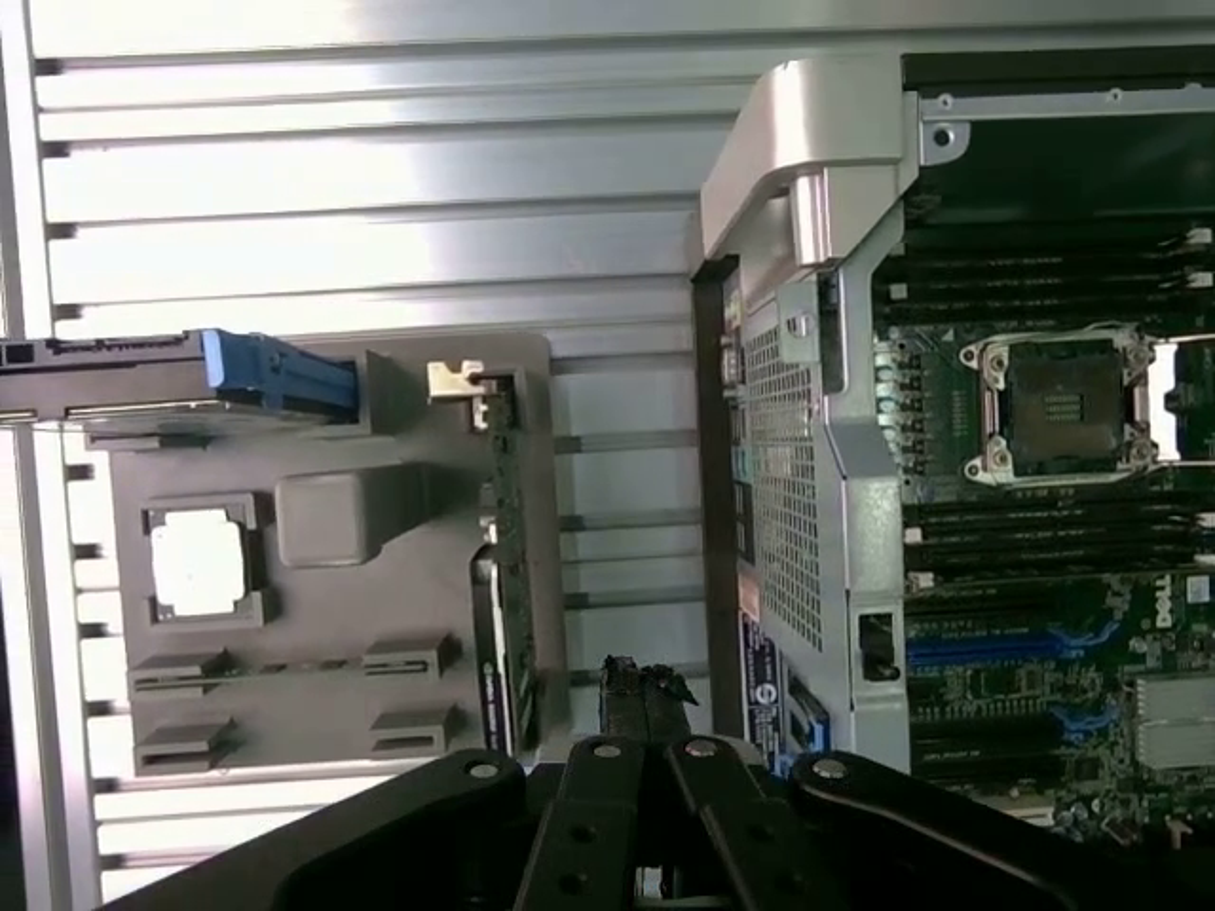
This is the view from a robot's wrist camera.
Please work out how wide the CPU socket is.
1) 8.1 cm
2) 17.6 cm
1) 8.1 cm
